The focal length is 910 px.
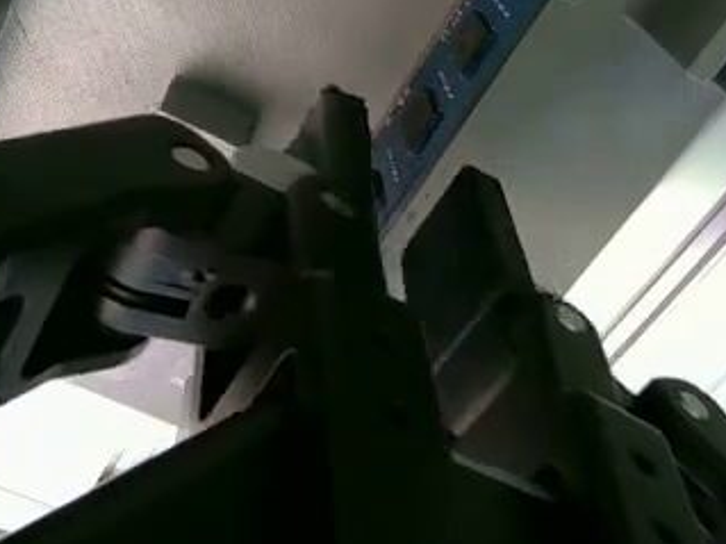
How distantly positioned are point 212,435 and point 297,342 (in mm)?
16

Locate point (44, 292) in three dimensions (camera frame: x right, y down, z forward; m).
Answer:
(-0.034, 0.002, 0.096)

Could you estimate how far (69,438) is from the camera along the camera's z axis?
0.21 metres

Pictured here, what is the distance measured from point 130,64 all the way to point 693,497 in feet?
0.37

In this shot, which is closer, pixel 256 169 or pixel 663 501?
pixel 663 501

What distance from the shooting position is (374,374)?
90mm

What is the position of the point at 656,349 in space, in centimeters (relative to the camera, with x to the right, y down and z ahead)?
(6.5, 1.7, 20.4)

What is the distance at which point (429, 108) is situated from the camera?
0.15 meters

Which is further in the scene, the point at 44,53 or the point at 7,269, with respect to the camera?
the point at 44,53

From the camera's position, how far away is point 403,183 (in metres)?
0.15

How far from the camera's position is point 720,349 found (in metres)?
0.20

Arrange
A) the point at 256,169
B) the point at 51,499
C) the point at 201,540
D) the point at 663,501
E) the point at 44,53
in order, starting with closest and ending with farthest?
the point at 201,540 < the point at 663,501 < the point at 256,169 < the point at 44,53 < the point at 51,499

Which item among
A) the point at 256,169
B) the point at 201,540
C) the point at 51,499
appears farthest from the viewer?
the point at 51,499

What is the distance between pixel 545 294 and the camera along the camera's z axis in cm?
12.8

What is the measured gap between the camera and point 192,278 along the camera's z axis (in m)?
0.11

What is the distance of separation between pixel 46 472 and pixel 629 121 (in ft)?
0.51

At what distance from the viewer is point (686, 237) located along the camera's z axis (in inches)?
7.42

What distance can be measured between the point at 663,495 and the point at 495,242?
0.05 meters

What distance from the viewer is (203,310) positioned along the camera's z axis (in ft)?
0.37

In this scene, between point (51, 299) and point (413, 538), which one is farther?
point (51, 299)

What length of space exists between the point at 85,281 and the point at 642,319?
5.25 inches

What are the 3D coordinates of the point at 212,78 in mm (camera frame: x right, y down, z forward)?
(-27, -35, 159)
